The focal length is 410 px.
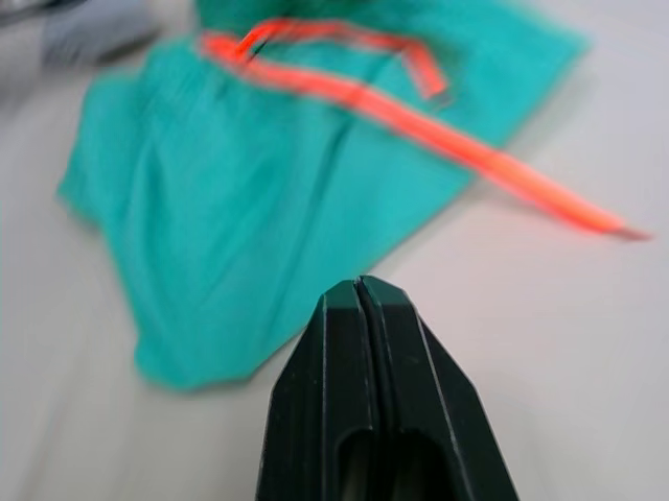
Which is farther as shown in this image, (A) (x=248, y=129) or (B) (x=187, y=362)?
(A) (x=248, y=129)

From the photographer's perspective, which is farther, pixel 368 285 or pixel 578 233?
pixel 578 233

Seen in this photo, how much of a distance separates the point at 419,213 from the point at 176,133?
0.137m

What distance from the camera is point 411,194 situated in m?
0.158

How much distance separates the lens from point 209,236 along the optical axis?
0.168 m

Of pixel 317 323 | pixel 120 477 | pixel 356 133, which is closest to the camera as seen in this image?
pixel 317 323

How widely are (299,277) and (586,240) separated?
0.101m

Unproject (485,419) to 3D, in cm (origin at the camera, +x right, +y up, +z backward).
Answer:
(2.2, -2.5, -6.0)

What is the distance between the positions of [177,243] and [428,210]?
0.336ft

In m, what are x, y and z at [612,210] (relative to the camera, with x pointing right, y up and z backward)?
(0.099, 0.013, -0.144)

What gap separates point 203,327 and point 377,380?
0.326ft

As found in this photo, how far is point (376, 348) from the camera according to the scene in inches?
2.60

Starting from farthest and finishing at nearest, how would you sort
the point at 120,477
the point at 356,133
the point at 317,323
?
the point at 356,133, the point at 120,477, the point at 317,323

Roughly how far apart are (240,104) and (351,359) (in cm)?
18.6

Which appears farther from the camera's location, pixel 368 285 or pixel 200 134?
pixel 200 134

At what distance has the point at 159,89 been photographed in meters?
0.235

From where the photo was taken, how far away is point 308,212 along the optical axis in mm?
161

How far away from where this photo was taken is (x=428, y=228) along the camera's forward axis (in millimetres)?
155

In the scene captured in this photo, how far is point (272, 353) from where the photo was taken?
134mm

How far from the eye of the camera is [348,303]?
0.076 metres

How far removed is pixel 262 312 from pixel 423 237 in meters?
0.065

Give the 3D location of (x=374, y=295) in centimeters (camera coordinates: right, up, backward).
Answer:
(0.8, -0.9, -7.8)

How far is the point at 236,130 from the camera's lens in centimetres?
20.6
